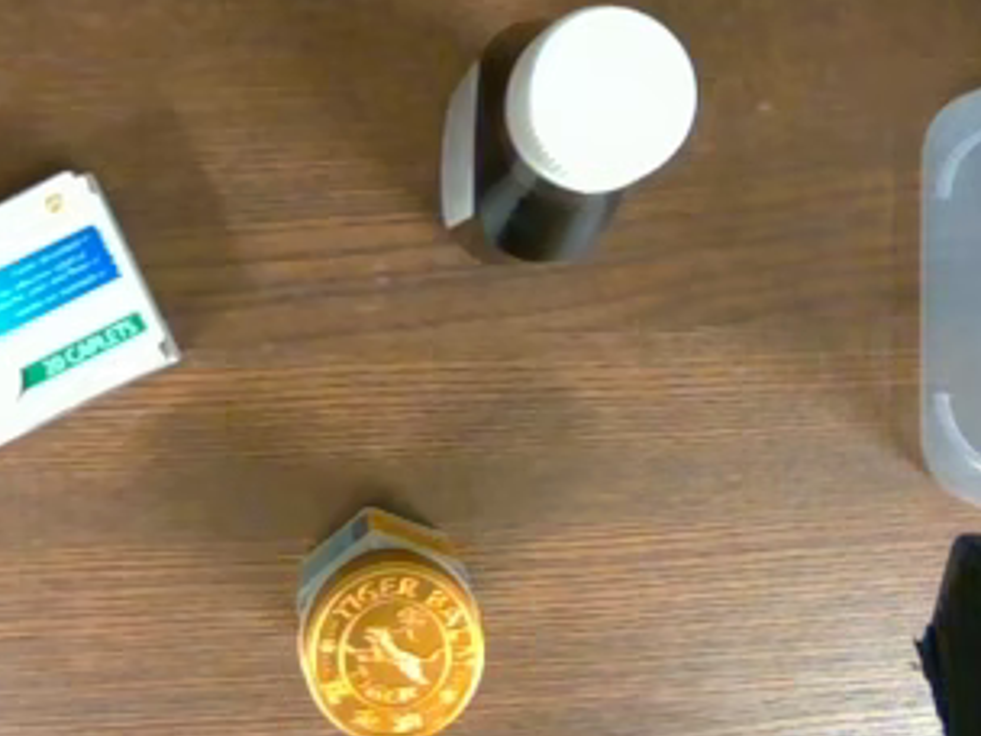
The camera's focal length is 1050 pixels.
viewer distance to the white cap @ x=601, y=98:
7.0 inches
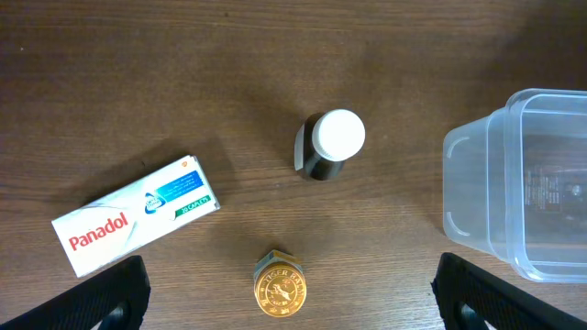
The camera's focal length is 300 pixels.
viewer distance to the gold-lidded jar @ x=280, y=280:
8.9 inches
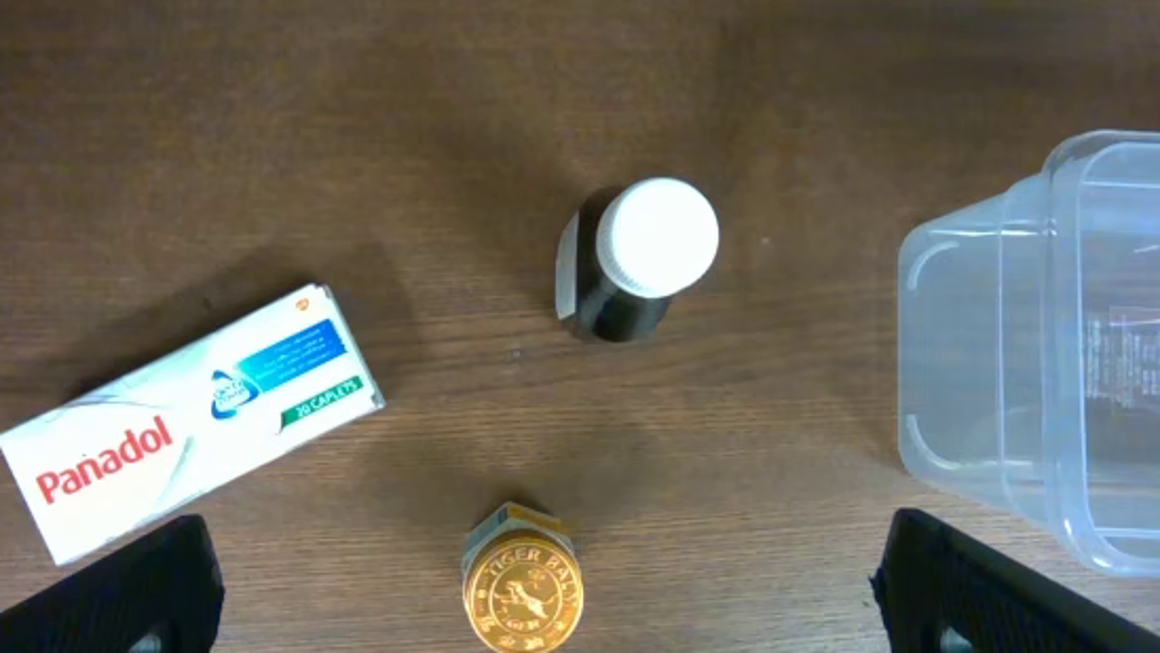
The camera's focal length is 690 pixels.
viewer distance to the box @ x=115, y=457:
9.3 inches
